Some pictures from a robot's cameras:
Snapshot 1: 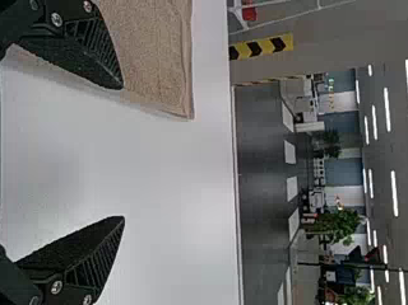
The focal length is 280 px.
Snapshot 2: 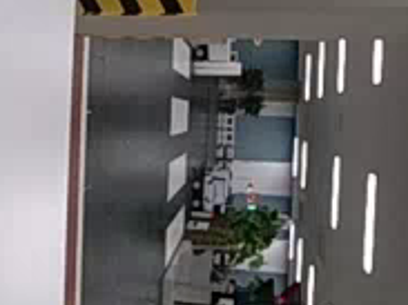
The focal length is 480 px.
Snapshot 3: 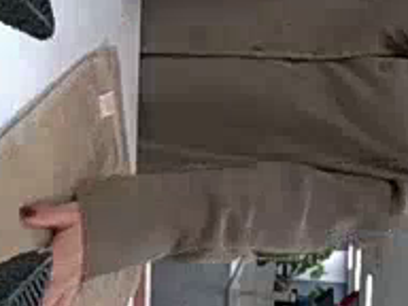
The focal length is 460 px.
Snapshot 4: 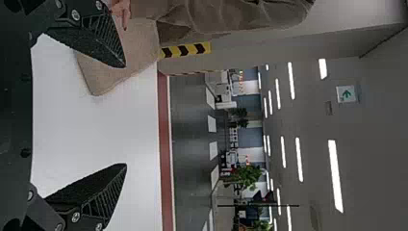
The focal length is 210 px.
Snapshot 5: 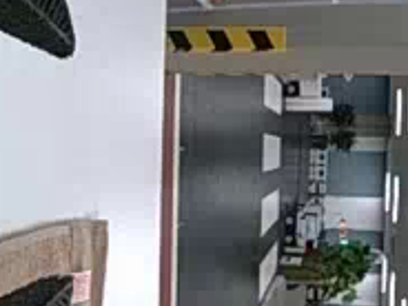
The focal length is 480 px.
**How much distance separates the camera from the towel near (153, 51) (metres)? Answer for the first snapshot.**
0.37

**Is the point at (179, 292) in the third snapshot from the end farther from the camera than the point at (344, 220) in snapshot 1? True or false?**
false

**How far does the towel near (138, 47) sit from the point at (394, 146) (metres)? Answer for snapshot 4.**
2.79

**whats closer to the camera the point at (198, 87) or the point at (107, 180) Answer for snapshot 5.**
point at (107, 180)

